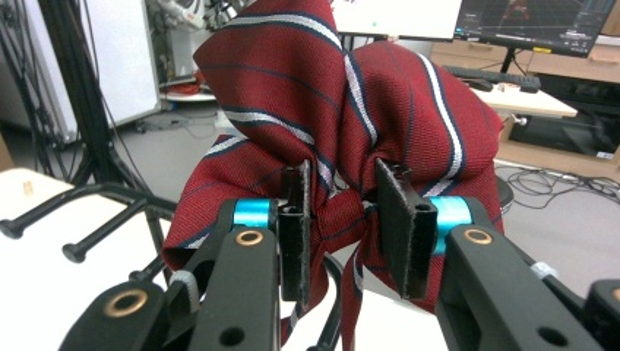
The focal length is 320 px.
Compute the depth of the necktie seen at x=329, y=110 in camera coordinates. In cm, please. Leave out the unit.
10.0
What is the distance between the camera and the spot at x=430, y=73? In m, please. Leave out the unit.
0.113
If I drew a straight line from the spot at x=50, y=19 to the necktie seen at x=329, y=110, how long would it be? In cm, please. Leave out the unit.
132.7
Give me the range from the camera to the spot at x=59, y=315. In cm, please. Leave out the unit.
32.4
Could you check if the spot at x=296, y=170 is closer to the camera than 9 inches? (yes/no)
Yes.
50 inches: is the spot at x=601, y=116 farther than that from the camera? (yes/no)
Yes.
